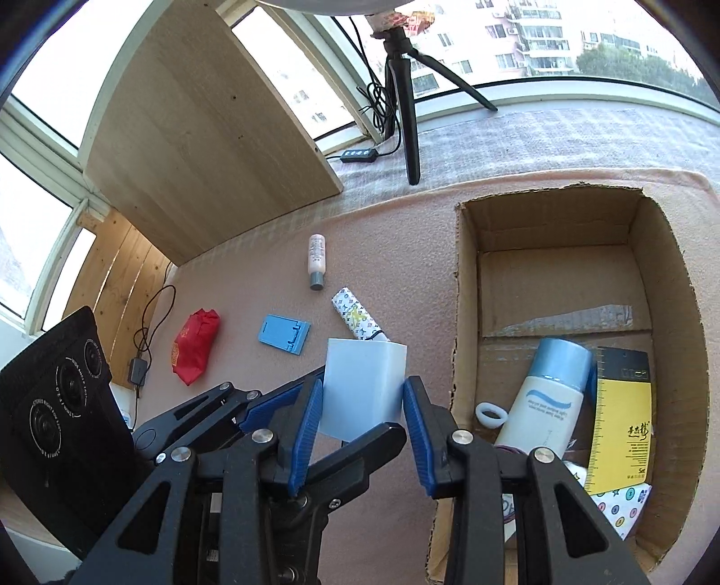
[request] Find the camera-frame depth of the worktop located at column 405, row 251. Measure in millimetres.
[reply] The worktop located at column 405, row 251 sits about 277 mm away.
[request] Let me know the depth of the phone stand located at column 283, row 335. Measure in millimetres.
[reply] It's about 313 mm away.
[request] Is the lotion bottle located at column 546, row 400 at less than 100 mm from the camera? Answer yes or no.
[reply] no
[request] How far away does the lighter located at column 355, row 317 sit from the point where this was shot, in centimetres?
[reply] 26.3 cm or so.
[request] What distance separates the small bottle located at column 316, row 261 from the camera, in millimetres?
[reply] The depth is 314 mm.
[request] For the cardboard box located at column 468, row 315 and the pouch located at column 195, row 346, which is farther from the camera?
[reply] The pouch is the farther one.
